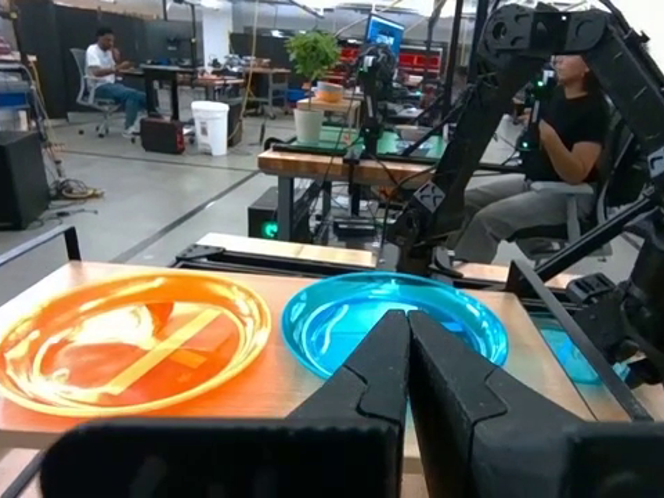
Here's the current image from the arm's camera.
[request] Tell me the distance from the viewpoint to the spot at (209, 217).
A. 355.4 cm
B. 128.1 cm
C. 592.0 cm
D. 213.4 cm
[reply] A. 355.4 cm
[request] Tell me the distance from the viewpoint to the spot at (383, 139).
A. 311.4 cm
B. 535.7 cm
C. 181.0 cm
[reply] C. 181.0 cm
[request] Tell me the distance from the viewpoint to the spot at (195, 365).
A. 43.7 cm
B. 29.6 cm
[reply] B. 29.6 cm
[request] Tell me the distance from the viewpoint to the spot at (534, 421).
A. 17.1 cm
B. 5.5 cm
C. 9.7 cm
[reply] B. 5.5 cm
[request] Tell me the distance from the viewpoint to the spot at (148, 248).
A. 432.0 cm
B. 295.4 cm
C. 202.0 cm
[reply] B. 295.4 cm
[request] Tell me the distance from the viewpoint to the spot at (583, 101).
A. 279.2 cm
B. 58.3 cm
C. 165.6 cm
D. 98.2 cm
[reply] C. 165.6 cm
